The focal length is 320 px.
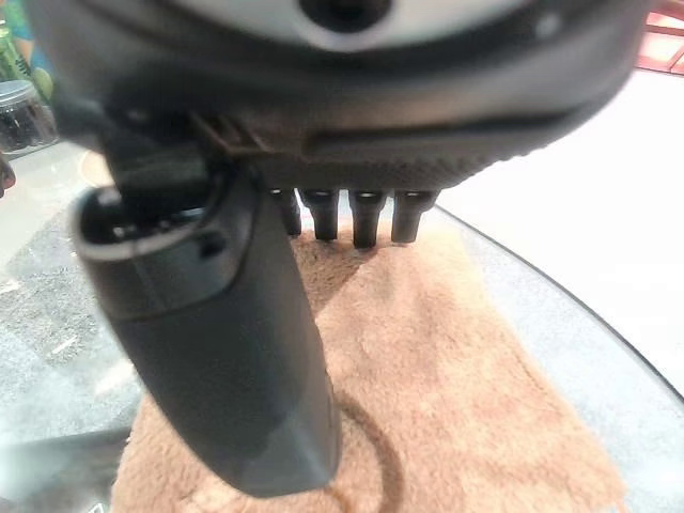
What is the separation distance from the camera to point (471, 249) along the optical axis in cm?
25.3

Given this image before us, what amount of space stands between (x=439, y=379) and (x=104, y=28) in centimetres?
16.6

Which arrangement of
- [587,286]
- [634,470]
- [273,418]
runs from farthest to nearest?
[587,286] > [634,470] > [273,418]

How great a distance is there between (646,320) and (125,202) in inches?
10.70

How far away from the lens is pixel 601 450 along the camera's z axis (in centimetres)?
14.0

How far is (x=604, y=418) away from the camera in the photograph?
156 mm

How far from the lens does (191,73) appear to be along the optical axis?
0.044 meters

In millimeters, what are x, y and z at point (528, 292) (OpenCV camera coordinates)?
(127, 18, 220)

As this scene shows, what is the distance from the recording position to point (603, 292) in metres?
0.218

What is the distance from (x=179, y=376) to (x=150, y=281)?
0.019 m

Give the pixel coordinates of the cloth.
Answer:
[428,375]

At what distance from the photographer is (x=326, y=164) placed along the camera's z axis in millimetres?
77

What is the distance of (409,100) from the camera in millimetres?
50

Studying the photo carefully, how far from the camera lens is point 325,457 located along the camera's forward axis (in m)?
0.083

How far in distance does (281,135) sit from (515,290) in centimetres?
21.6

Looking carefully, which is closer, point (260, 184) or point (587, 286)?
point (260, 184)

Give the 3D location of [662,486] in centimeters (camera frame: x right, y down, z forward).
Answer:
(13.6, 9.4, 13.2)

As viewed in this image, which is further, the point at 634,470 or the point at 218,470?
the point at 634,470
